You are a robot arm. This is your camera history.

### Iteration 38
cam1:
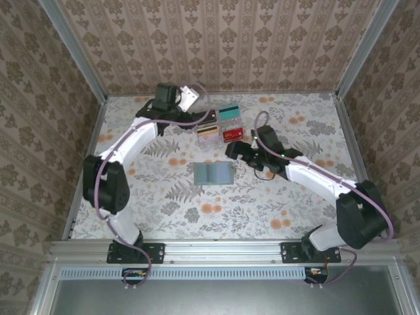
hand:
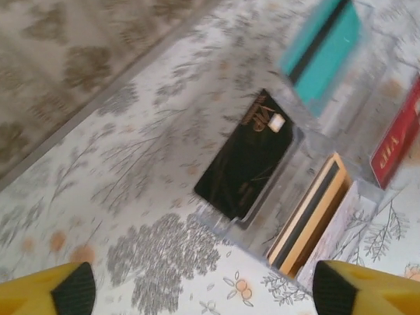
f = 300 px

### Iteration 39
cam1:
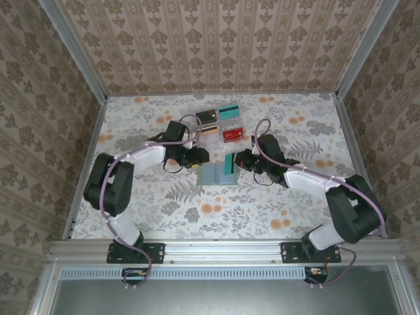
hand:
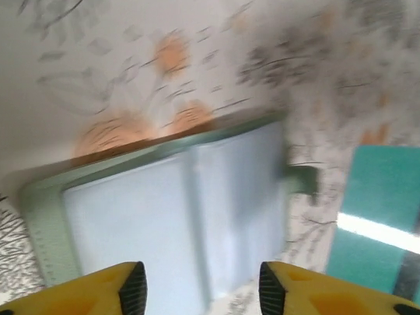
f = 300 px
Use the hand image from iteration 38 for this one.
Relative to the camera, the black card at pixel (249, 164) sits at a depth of 8.0 in.
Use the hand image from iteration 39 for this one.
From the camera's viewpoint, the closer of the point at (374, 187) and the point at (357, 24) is the point at (374, 187).
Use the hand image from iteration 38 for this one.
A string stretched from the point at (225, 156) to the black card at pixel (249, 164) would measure 0.7 in.
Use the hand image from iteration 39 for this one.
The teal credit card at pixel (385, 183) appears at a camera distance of 5.1 in.
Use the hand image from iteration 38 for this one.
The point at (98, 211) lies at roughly 12.6 in from the camera.
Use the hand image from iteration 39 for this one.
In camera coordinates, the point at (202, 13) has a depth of 5.8 in.
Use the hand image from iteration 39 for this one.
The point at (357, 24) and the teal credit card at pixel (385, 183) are 7.1 in apart.
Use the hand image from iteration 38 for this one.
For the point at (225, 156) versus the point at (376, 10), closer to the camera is the point at (225, 156).
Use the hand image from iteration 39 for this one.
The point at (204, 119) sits 6.2 in from the camera.
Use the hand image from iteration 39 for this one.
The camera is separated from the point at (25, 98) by 4.0 in.
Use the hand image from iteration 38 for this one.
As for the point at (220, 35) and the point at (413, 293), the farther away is the point at (220, 35).
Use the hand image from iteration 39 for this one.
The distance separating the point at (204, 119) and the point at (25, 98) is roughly 3.3 in.
